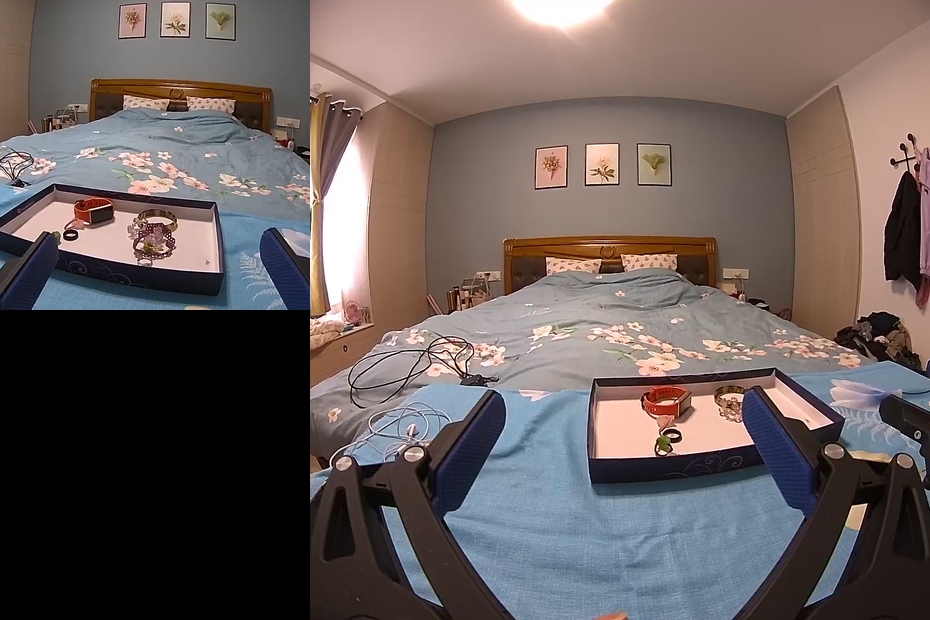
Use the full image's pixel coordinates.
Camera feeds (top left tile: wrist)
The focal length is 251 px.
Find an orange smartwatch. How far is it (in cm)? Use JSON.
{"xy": [94, 210], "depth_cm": 36.7}
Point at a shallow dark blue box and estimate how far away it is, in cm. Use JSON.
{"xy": [115, 275], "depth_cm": 24.7}
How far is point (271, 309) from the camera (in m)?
0.208
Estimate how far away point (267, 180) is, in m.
0.925
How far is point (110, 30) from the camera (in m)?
2.372
